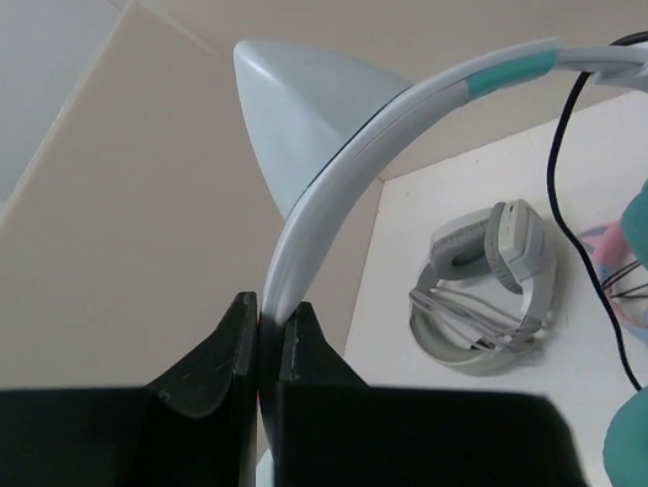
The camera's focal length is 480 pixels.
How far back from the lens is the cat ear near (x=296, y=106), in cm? Around 12.7 centimetres
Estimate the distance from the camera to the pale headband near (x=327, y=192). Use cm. Around 11.7 centimetres
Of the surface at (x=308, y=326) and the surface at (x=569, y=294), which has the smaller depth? The surface at (x=308, y=326)
